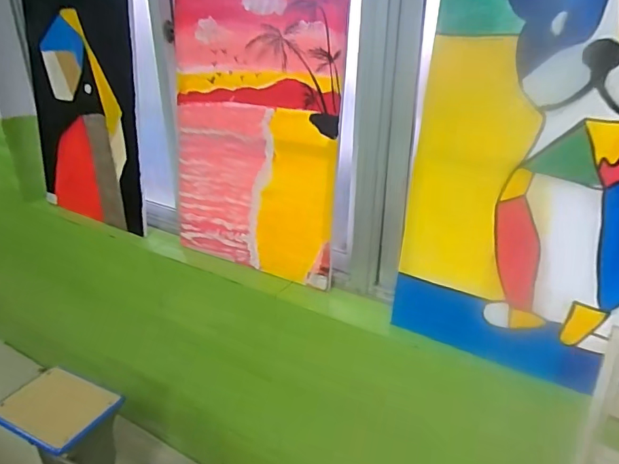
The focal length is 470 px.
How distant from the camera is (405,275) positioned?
3.366 feet

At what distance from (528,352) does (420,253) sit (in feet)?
0.934

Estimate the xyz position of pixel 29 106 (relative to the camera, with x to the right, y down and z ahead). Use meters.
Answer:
(-1.065, -0.477, 1.821)

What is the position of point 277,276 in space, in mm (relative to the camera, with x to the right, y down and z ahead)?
(-87, 120, 1278)

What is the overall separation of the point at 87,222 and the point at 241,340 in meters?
0.695

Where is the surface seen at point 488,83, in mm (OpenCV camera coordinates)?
(321, -268, 827)

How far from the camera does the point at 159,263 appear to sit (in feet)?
5.323

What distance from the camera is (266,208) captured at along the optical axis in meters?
1.236

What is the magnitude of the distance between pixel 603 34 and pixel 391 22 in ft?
1.302

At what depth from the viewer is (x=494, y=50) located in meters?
0.813

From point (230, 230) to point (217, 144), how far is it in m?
0.244

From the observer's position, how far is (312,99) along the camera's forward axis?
3.609ft

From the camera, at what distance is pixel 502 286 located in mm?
898

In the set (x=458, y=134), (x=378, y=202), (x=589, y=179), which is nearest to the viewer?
(x=589, y=179)

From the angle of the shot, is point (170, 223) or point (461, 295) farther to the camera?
point (170, 223)

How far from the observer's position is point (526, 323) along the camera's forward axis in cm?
87.7

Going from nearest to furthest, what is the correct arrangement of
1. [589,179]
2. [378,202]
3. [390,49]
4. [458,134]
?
1. [589,179]
2. [458,134]
3. [390,49]
4. [378,202]

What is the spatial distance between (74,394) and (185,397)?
494 mm

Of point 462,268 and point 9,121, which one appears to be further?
point 9,121

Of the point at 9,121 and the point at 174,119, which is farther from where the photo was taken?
the point at 9,121

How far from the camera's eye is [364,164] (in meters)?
1.069

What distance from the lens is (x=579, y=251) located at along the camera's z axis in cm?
79.9

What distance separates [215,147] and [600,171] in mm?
944
